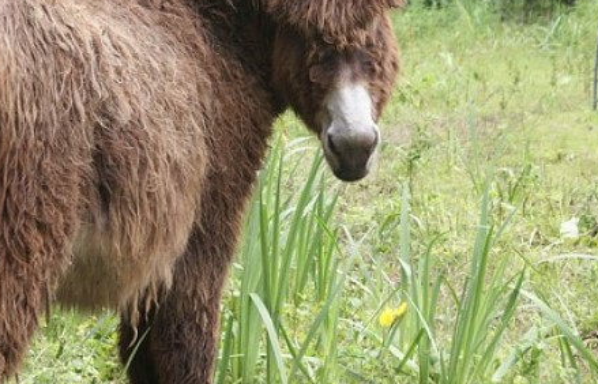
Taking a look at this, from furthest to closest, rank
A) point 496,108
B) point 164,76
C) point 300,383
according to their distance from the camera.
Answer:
point 496,108 → point 300,383 → point 164,76

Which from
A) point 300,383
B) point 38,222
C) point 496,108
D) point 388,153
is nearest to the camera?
point 38,222

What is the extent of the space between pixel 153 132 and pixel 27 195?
0.44 metres

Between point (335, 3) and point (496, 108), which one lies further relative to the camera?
point (496, 108)

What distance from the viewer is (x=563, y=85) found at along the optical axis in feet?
35.8

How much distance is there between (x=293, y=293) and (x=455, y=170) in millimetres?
3047

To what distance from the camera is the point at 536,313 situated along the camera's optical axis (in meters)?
4.77

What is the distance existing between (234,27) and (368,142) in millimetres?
640

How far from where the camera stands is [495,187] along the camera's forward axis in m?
6.50

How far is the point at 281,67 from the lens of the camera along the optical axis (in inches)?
118

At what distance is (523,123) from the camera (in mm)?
9027

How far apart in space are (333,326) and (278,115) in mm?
1039

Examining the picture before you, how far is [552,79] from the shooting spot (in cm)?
1093

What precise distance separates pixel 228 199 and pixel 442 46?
10.4 meters

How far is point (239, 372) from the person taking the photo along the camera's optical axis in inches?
148

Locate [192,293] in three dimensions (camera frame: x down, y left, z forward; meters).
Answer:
(0.30, 0.32, 3.01)

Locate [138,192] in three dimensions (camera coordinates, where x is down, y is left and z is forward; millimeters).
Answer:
(2, 397, 2496)

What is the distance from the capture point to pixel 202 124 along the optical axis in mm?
2847

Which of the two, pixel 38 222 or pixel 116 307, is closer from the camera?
pixel 38 222

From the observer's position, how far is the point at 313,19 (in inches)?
111

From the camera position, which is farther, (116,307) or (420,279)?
(420,279)

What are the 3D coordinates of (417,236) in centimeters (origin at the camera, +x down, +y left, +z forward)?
(24, -65, 575)

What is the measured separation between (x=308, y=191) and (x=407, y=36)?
10575 mm
